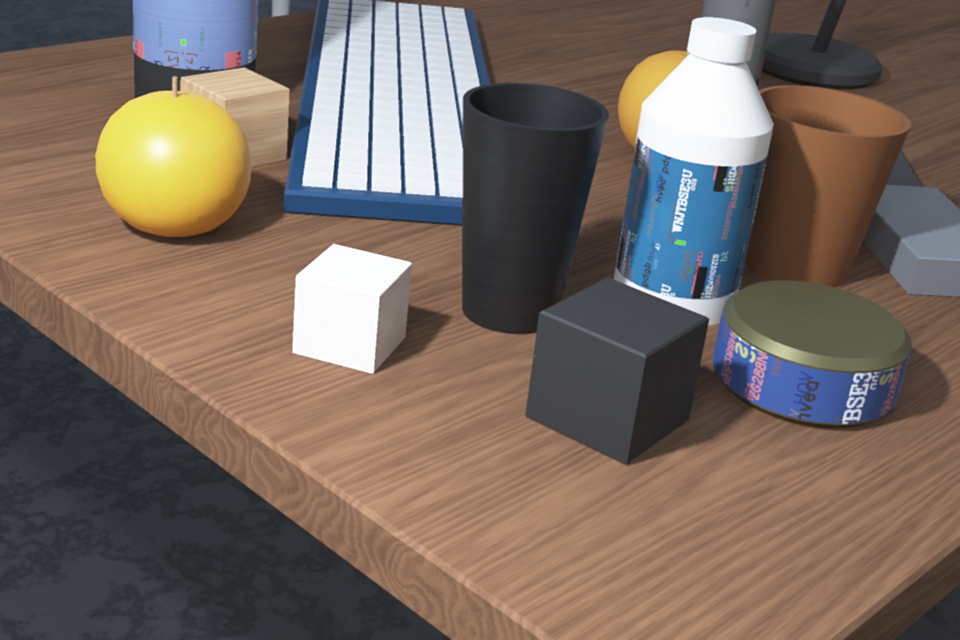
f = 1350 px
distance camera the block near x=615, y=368 53.4 centimeters.
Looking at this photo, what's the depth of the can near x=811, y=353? It's roughly 57.6 centimeters from the lens.
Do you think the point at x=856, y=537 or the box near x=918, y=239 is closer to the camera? That would be the point at x=856, y=537.
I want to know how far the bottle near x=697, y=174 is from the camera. Depth: 63.1 centimeters.
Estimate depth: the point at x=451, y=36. I'd say 103.9 centimeters.
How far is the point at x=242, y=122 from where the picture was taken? 77.8 centimeters or so.
